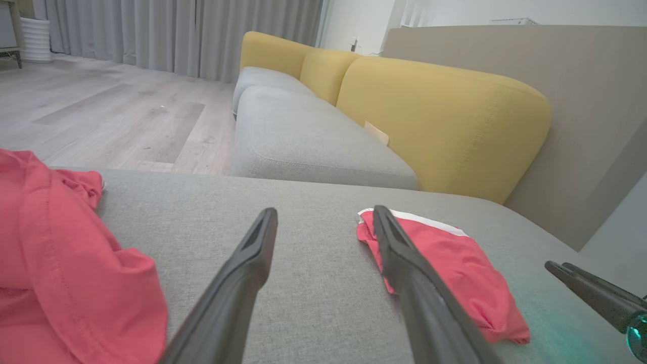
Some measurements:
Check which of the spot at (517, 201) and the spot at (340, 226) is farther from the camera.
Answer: The spot at (517, 201).
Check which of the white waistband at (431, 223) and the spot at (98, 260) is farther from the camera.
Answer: The white waistband at (431, 223).
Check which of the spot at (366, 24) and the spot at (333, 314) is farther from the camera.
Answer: The spot at (366, 24).
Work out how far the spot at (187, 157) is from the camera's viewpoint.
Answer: 1.214 meters.
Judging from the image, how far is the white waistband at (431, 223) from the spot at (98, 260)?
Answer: 0.351 meters.
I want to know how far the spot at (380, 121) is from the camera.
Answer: 1.122 meters.
